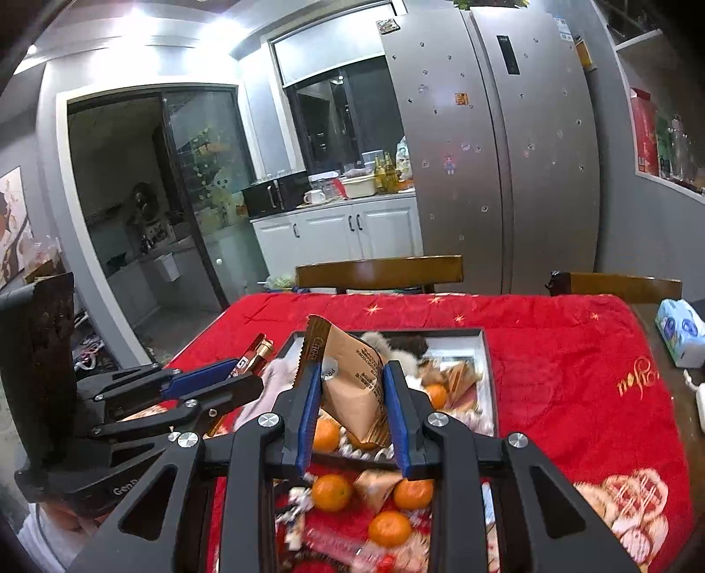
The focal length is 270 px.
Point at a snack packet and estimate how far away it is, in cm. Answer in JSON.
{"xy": [351, 366], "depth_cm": 11.0}
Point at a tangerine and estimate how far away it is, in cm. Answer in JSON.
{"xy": [331, 492], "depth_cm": 21.7}
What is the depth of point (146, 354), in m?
1.27
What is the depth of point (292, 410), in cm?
8.5
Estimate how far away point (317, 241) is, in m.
1.92
